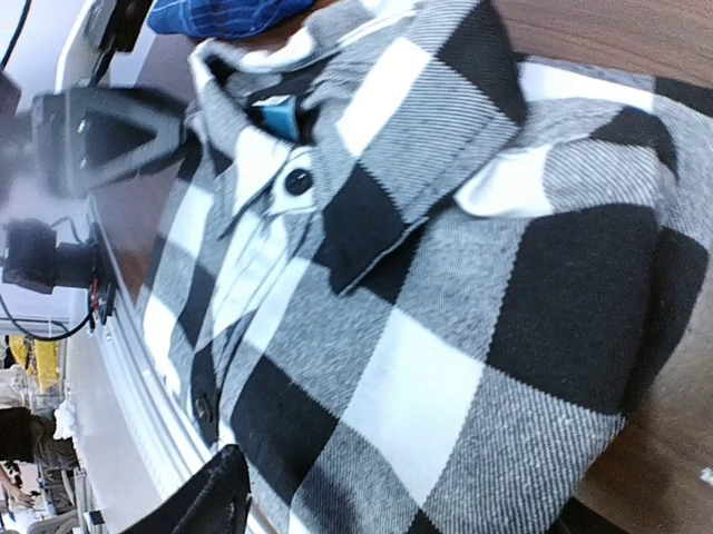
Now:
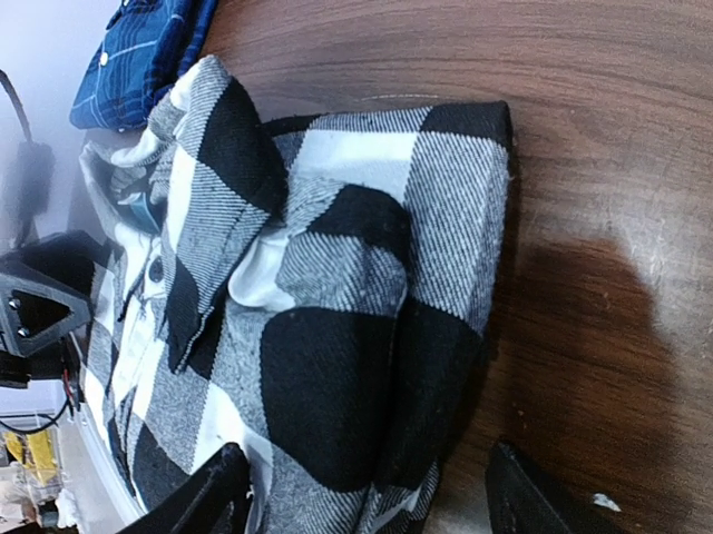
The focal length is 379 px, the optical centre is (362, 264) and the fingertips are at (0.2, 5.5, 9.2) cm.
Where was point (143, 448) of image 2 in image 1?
[259, 385]
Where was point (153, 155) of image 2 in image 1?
[301, 61]
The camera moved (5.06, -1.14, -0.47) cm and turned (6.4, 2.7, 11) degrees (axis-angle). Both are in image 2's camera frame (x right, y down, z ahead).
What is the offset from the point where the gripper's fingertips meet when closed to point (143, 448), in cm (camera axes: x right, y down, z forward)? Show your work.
Match in image 1: (259, 385)
Lens distortion: too large to triangulate
Depth ≈ 12.0 cm
Right of the camera ≈ -8.7 cm
Down from the camera ≈ 7.3 cm
Offset = (right, down, depth) - fingertips = (-8.7, 7.3, 12.0) - (0.2, 5.5, 9.2) = (-8.9, 1.8, 2.8) cm
Between the fingers? no
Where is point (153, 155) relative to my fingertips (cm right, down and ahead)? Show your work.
Match in image 1: (301, 61)
Lens distortion: too large to triangulate
Depth ≈ 14.5 cm
Right of the camera ≈ -9.2 cm
Down from the camera ≈ -4.8 cm
Offset = (right, down, depth) - fingertips = (-9.2, -4.8, 14.5) - (0.2, 5.5, 9.2) = (-9.4, -10.3, 5.3) cm
Between the fingers? no
